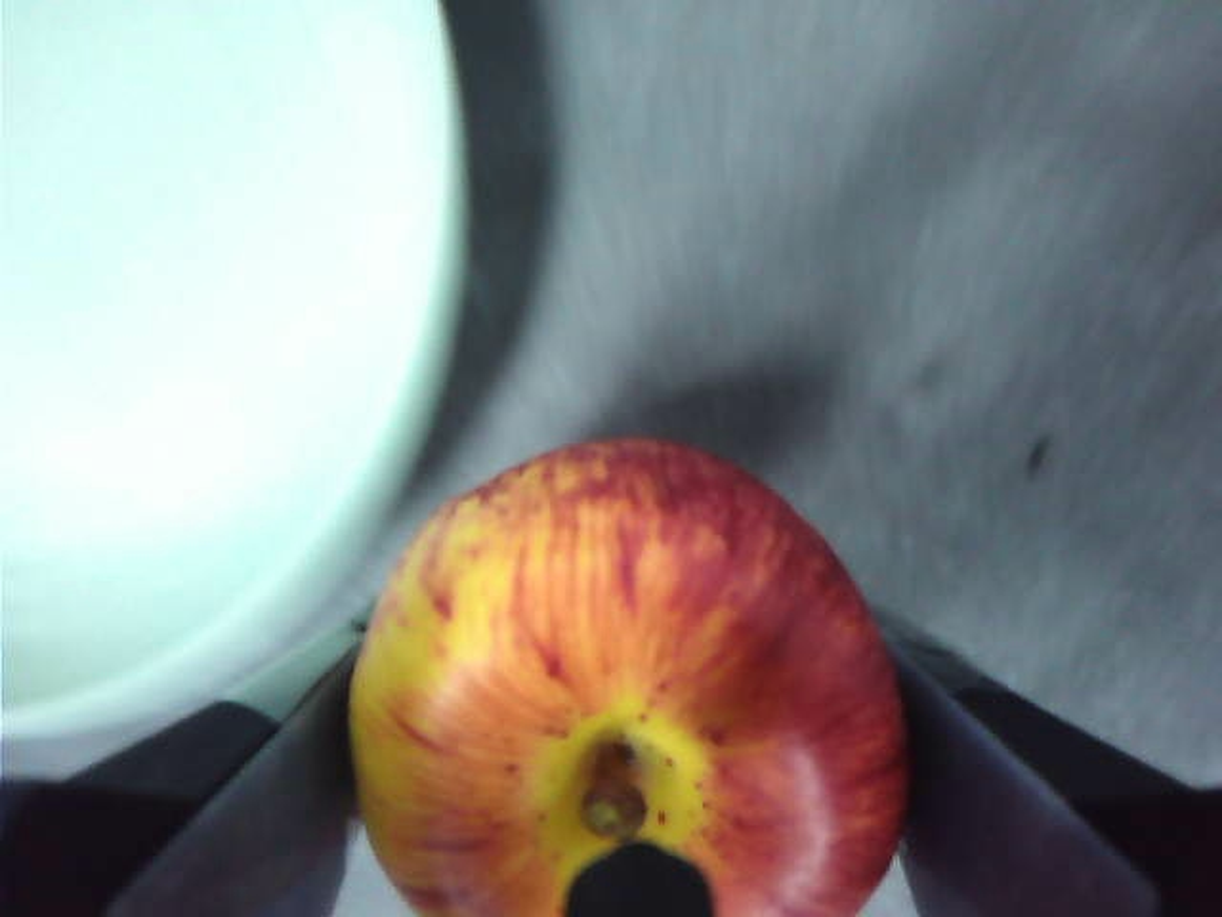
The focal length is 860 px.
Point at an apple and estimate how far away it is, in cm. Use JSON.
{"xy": [617, 650], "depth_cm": 8.6}
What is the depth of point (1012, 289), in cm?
16.0
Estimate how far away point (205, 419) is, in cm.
16.8
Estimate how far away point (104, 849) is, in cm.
6.5
